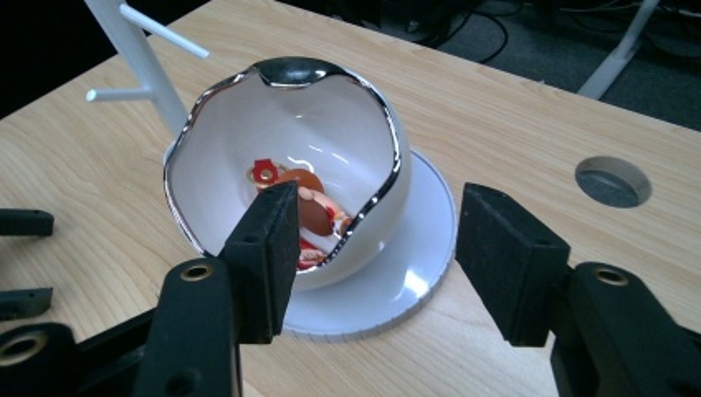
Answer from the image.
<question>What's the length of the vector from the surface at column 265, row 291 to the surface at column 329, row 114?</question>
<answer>7.0 in or so.</answer>
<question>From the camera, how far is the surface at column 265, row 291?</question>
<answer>Roughly 2.9 in.</answer>
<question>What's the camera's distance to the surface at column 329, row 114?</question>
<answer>It's about 9.3 in away.</answer>
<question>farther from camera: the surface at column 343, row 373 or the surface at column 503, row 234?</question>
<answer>The more distant is the surface at column 343, row 373.</answer>
